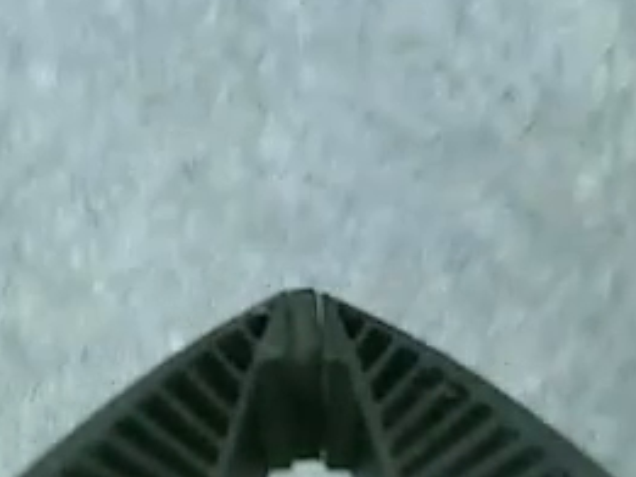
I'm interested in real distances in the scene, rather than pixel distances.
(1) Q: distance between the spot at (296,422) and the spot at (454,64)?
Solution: Around 20.9 centimeters
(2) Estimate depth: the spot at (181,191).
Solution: Around 32.4 centimeters
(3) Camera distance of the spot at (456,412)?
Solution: Around 11.0 centimeters
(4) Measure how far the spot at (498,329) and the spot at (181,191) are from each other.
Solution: Around 10.0 centimeters
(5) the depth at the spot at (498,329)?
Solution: Around 30.5 centimeters
